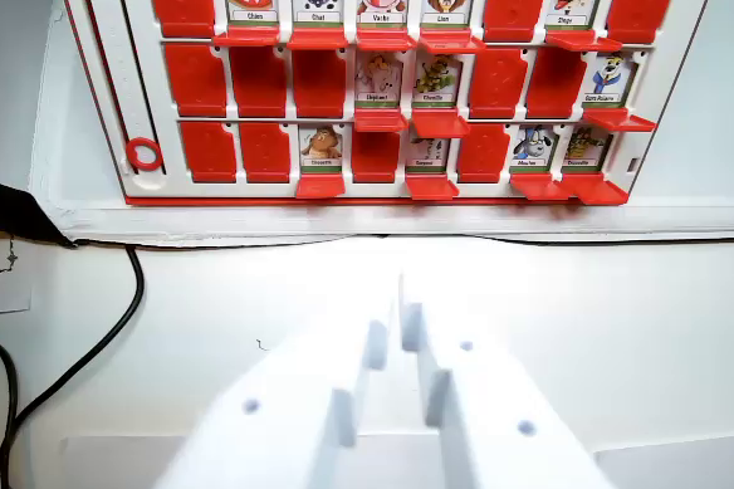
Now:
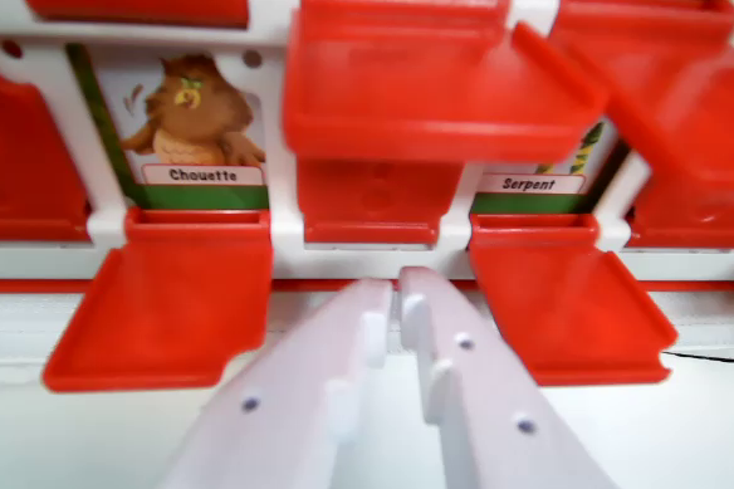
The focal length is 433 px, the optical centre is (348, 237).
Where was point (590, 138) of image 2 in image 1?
[439, 146]
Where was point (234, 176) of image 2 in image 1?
[330, 162]
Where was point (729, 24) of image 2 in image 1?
[455, 110]
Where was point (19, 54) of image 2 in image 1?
[286, 126]
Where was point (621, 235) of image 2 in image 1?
[454, 176]
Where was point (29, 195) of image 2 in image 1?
[276, 165]
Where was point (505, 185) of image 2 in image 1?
[416, 163]
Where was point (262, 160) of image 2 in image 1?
[339, 156]
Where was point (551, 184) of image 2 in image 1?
[431, 162]
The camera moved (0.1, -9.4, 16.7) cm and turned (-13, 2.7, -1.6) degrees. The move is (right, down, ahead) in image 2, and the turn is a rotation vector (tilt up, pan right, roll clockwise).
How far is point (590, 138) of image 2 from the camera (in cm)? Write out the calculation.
In image 1: (439, 146)
Lens distortion: small
Without the rotation = (439, 146) rotated by (13, -2.7, 1.6) degrees = (428, 40)
Shift in x = 428 - 590 = -162 px
Pixels from centre = 428 - 348 = 80 px
Depth = (focal length * move right - pixels from centre * move ahead) / shift = (433 * 0.1 - 80 * 16.7) / (-162) = (43.3 - 1336) / (-162) = -1292.7 / (-162) = 8.0 cm
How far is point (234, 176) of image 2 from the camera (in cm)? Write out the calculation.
In image 1: (330, 162)
Lens distortion: small
Without the rotation = (330, 162) rotated by (13, -2.7, 1.6) degrees = (311, 53)
Shift in y = 53 - 176 = -123 px
Pixels from centre = 53 - 237 = -184 px
Depth = (focal length * move down - pixels from centre * move ahead) / shift = (433 * (-9.4) - (-184) * 16.7) / (-123) = (-4070.2 - (-3072.8)) / (-123) = -997.4 / (-123) = 8.1 cm
